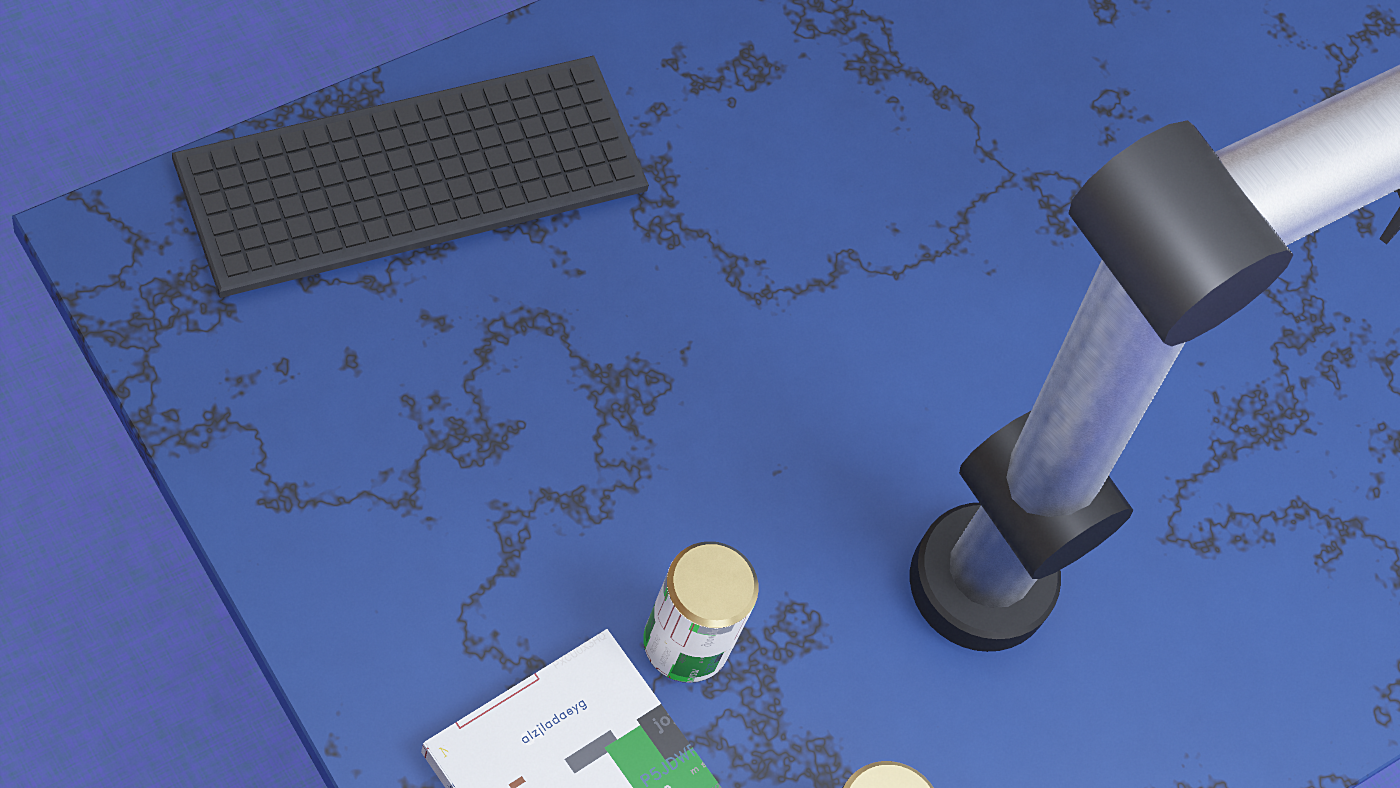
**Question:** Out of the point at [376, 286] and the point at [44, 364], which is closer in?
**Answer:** The point at [376, 286].

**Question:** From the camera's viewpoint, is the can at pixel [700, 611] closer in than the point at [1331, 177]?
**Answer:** Nope.

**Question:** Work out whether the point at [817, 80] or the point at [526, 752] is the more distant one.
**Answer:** The point at [817, 80].

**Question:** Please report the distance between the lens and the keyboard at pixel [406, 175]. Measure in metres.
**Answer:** About 2.02 m.

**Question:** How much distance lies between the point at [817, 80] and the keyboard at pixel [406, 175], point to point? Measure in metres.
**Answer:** About 0.37 m.

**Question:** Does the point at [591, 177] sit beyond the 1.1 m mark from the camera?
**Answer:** Yep.

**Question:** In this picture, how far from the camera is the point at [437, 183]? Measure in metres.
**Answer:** About 2.02 m.

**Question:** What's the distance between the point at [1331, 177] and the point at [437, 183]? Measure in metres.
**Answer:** About 0.82 m.

